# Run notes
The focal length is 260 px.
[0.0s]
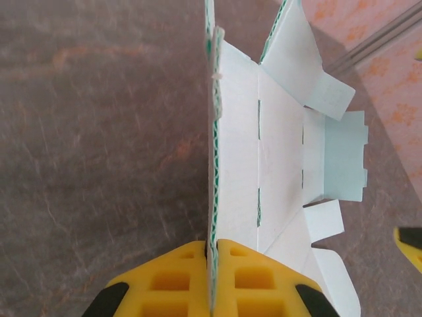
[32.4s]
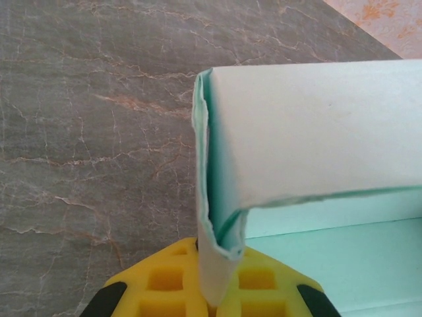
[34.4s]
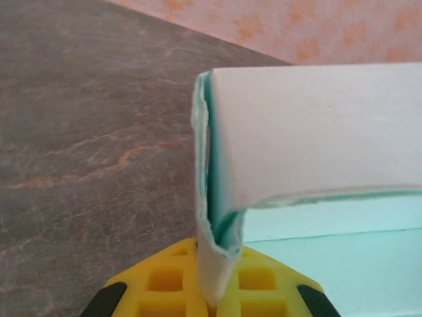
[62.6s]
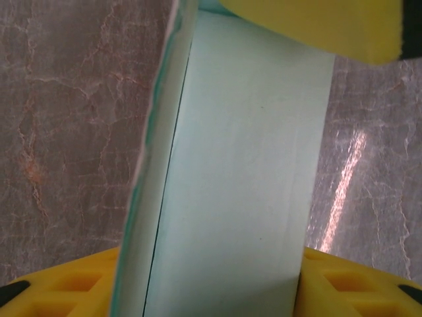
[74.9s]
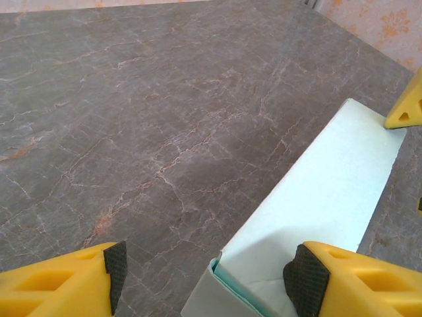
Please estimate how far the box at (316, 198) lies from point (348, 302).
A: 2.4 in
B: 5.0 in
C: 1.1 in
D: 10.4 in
A

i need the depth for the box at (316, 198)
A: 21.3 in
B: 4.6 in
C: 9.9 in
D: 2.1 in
B

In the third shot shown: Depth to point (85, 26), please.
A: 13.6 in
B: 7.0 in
A

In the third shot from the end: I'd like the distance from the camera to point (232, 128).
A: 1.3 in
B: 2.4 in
B

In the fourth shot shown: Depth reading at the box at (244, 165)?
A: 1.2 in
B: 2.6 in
B

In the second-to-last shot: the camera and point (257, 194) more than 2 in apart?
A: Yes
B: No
A

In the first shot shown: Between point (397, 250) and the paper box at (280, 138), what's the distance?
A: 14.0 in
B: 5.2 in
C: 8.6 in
A

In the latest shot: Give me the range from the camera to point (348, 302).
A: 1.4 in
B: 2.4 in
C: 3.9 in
B

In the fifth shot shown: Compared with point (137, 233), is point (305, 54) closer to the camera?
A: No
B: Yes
A

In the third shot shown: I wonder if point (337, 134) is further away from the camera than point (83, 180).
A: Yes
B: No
B

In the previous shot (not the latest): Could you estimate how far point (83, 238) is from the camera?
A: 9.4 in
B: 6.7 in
B

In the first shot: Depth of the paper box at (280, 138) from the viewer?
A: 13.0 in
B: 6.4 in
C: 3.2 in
B

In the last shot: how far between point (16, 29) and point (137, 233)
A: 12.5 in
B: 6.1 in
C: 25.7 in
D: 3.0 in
A

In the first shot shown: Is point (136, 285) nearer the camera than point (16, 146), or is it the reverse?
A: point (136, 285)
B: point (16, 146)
A

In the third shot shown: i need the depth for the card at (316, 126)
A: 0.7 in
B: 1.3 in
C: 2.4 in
C

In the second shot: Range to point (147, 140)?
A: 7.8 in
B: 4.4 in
A

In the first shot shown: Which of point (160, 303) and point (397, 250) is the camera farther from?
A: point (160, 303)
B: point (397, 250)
B

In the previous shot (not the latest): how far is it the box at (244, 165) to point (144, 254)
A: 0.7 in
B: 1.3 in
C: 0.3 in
B

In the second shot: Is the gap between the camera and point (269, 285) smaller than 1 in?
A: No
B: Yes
A

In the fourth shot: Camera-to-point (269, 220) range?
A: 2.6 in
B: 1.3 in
A

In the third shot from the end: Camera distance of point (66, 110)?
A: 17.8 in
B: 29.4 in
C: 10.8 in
C

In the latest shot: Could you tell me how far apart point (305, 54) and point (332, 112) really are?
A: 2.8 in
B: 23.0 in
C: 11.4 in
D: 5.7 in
D

